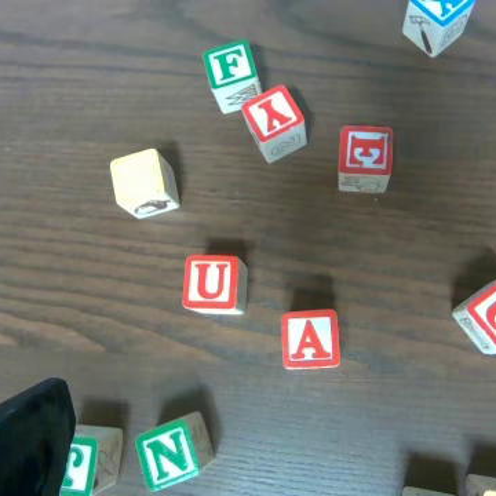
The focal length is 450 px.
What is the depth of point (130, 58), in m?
0.329
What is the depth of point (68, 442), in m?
0.095
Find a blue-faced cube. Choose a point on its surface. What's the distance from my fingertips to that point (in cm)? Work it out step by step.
Where the fingertips would meet: pixel (280, 407), depth ≈ 9.5 cm
Blue-faced cube: pixel (430, 22), depth ≈ 27.8 cm
Ahead = object depth - fingertip depth = 27.8 - 9.5 = 18.3 cm
Right of the fingertips ≈ 9.2 cm
Down from the fingertips ≈ -17.6 cm
Distance = √(ahead² + right² + down²) = √(18.3² + 9.2² + (-17.6)²) = 27.0 cm
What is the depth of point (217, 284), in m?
0.250
